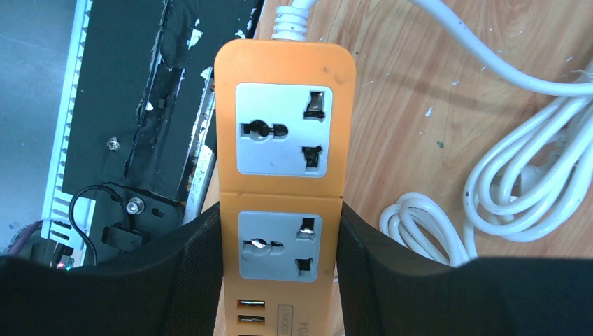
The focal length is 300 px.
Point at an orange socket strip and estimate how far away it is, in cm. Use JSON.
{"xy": [275, 307], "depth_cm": 13.6}
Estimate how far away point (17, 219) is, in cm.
25.8
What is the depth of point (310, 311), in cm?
13.6
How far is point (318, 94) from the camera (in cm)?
10.5
